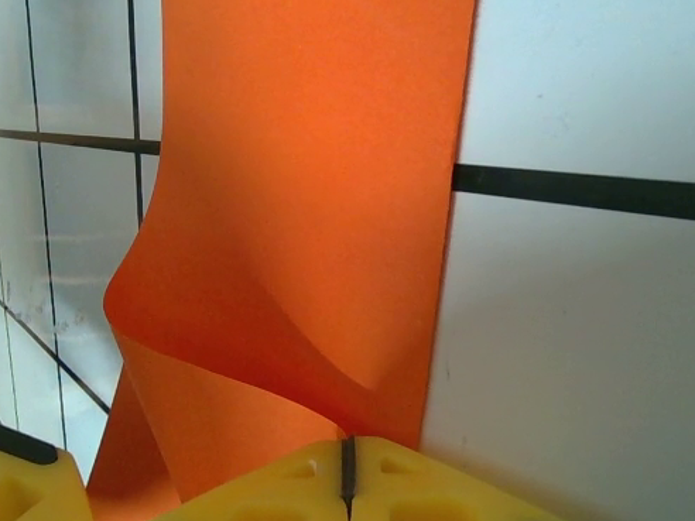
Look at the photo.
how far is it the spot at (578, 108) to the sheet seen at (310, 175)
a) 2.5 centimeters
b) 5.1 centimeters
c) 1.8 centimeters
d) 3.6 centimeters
b)

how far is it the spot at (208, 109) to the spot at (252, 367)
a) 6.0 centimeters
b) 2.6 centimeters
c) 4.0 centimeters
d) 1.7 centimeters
a)

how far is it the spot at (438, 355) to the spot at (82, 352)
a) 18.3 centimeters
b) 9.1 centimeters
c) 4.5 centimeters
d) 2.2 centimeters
a)

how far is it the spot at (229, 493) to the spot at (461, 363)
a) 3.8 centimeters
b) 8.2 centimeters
a)

